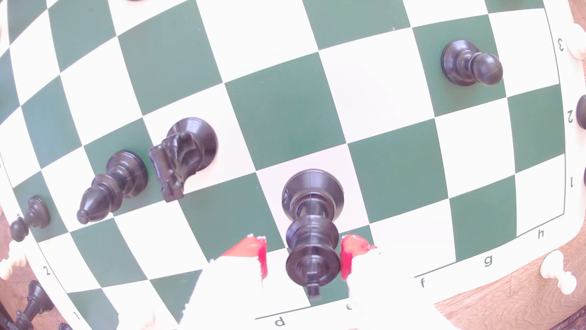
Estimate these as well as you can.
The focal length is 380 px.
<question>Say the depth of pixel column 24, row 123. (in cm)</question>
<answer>13.4</answer>
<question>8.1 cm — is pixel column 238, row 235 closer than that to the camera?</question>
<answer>no</answer>
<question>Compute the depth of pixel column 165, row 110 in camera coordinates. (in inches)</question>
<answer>5.4</answer>
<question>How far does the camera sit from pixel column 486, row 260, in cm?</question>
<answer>16.7</answer>
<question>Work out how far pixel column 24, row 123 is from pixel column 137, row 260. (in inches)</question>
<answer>3.8</answer>
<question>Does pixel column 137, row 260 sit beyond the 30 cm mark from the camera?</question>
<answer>no</answer>
